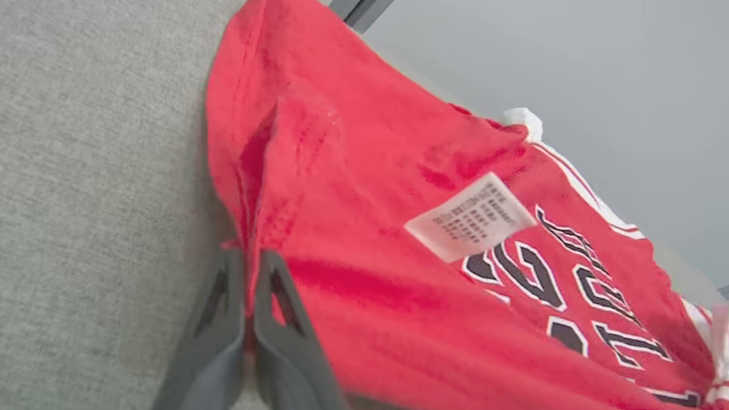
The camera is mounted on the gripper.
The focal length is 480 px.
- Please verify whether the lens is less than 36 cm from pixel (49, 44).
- Yes
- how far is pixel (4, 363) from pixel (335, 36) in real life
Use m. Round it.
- Roughly 0.22 m
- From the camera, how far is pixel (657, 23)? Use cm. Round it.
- Roughly 70 cm
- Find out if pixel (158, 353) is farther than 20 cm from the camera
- No
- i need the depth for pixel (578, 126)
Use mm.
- Roughly 818 mm
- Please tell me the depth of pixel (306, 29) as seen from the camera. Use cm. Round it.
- Roughly 24 cm
